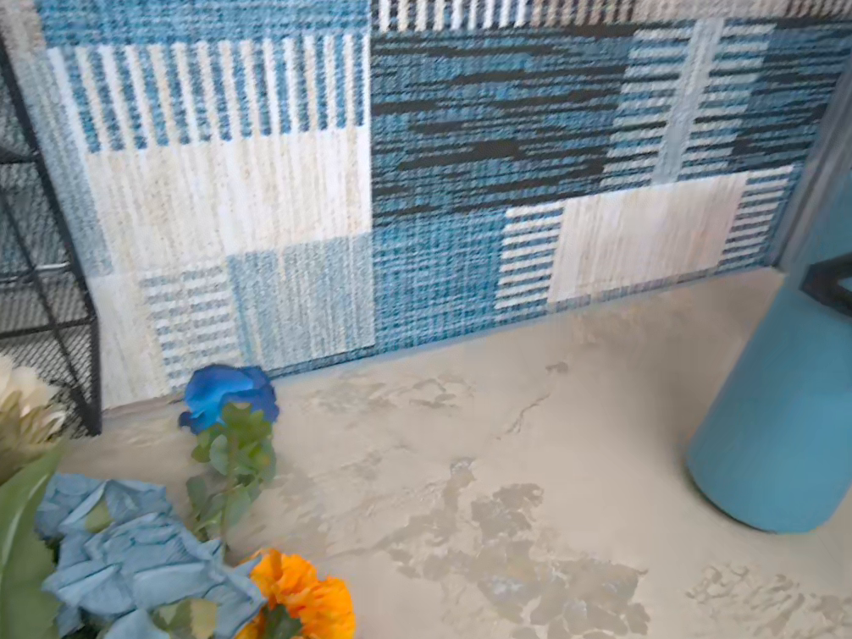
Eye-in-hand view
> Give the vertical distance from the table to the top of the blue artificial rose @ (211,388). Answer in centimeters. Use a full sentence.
The top of the blue artificial rose @ (211,388) is 7.0 centimeters above the table.
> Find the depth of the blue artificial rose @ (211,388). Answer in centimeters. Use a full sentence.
From where the picture was taken, the blue artificial rose @ (211,388) is about 40.3 centimeters away.
